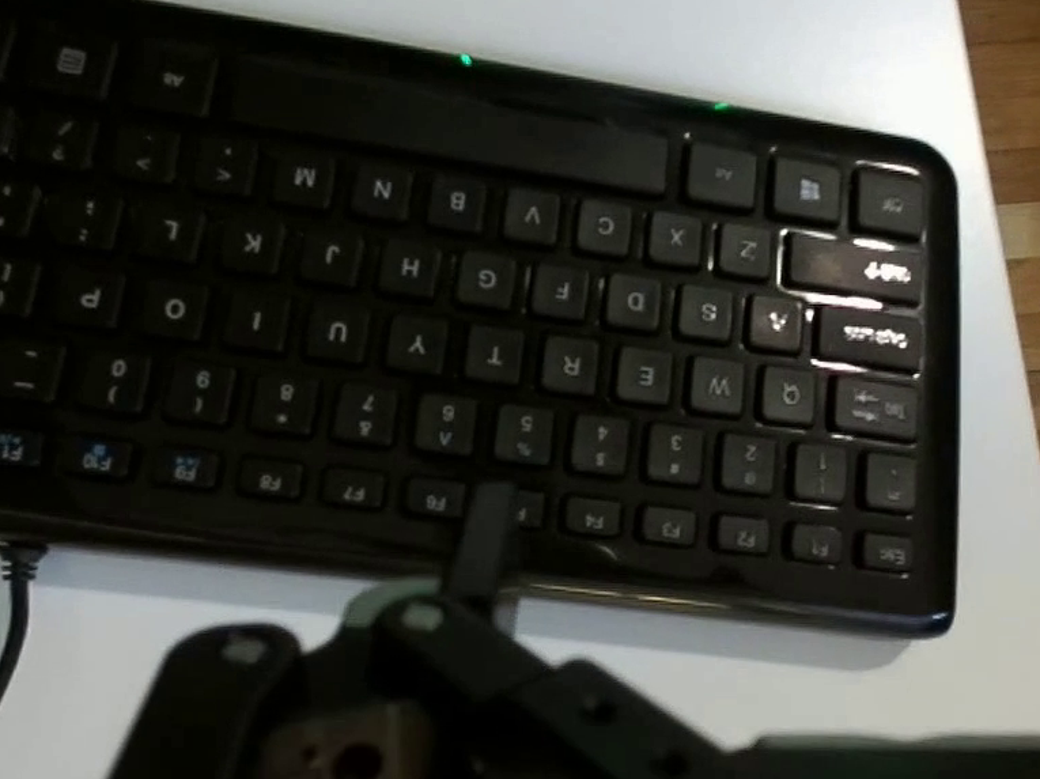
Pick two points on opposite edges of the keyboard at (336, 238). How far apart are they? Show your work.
Real span ≈ 13.7 cm
Edge pixels: (299, 569), (360, 39)
Span in the image = √((360 - 299)² + (569 - 39)²) = 533 px
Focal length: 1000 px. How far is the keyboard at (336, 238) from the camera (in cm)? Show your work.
Depth = focal length · real span / span in the image = 1000 · 13.7 / 533 = 25.7 cm
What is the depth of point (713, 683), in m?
0.259
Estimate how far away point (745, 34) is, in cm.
29.2
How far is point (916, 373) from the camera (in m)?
0.265
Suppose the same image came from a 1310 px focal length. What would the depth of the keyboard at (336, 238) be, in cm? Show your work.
Depth = focal length · real span / span in the image = 1310 · 13.7 / 533 = 33.7 cm
